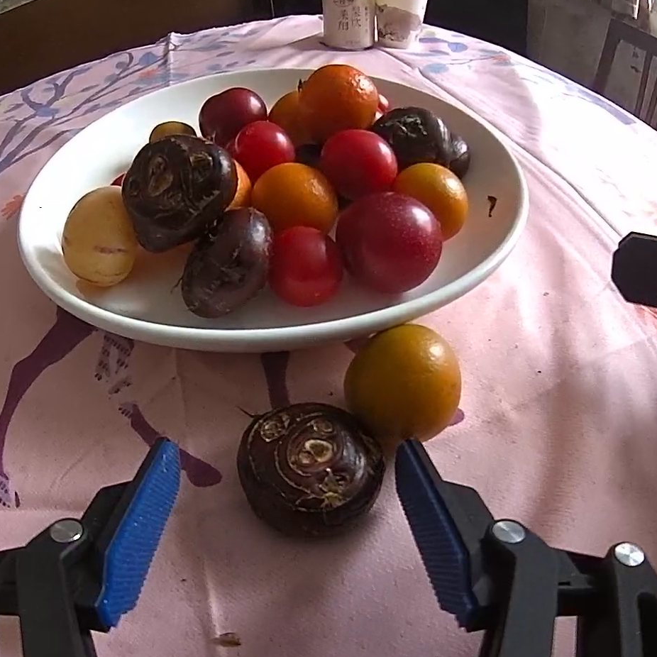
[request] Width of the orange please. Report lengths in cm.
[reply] ~3.5 cm
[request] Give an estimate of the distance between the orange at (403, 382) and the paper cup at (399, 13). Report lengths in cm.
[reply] ~51.6 cm
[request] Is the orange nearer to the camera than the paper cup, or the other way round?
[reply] the orange
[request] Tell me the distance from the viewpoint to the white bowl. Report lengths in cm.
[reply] ~14.2 cm
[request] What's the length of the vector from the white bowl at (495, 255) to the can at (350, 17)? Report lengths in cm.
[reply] ~44.9 cm
